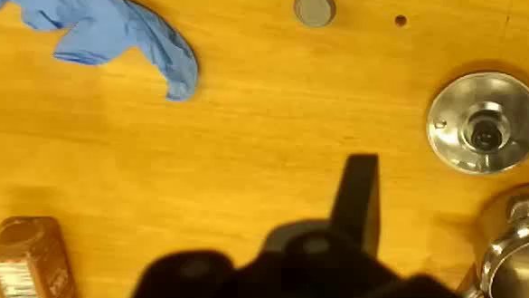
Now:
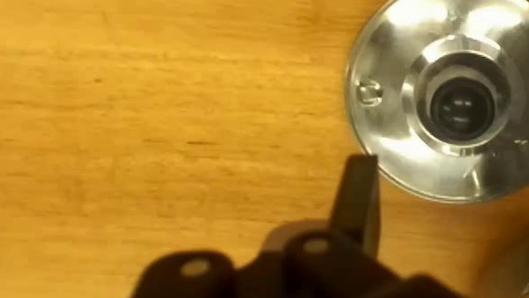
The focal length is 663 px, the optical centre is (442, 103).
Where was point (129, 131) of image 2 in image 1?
[314, 130]
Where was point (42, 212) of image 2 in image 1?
[265, 165]
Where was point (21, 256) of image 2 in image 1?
[251, 185]
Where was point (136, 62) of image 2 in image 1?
[321, 99]
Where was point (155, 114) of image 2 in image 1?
[328, 123]
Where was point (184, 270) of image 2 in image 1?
on the gripper
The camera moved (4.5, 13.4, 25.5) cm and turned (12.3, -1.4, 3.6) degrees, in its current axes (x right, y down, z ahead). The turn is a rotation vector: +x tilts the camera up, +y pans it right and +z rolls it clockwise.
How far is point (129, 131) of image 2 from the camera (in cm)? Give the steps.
In image 1: (314, 130)
Lens distortion: small
Without the rotation = (314, 130) rotated by (-12.3, 1.4, -3.6) degrees = (333, 283)
Shift in x = 333 - 129 = 204 px
Pixels from centre = 333 - 442 = -109 px
Depth = (focal length * move right - pixels from centre * move ahead) / shift = (663 * 4.5 - (-109) * 25.5) / 204 = (2983.5 - (-2779.5)) / 204 = 5763 / 204 = 28.2 cm
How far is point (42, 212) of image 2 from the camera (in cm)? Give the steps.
In image 1: (265, 165)
Lens distortion: small
Without the rotation = (265, 165) rotated by (-12.3, 1.4, -3.6) degrees = (284, 324)
Shift in x = 284 - 42 = 242 px
Pixels from centre = 284 - 442 = -158 px
Depth = (focal length * move right - pixels from centre * move ahead) / shift = (663 * 4.5 - (-158) * 25.5) / 242 = (2983.5 - (-4029)) / 242 = 7012.5 / 242 = 29.0 cm
